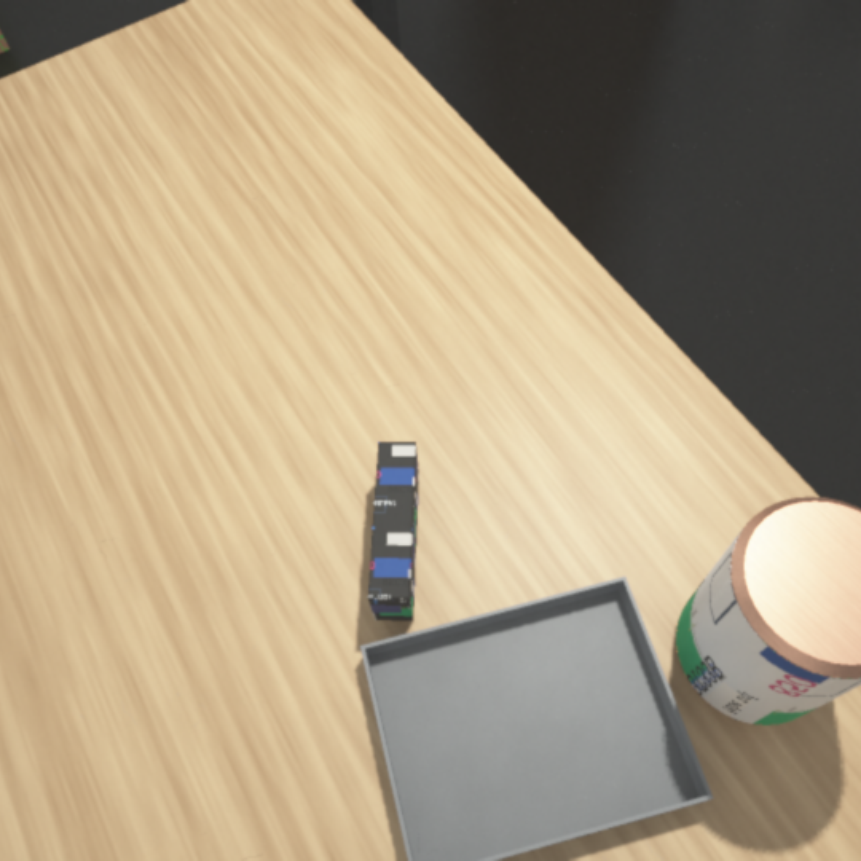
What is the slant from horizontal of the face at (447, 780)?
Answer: 0 deg
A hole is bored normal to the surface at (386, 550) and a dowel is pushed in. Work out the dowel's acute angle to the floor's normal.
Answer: 0 deg
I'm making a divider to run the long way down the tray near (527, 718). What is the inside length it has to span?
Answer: 5.3 inches
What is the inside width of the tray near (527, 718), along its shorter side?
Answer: 4.1 inches
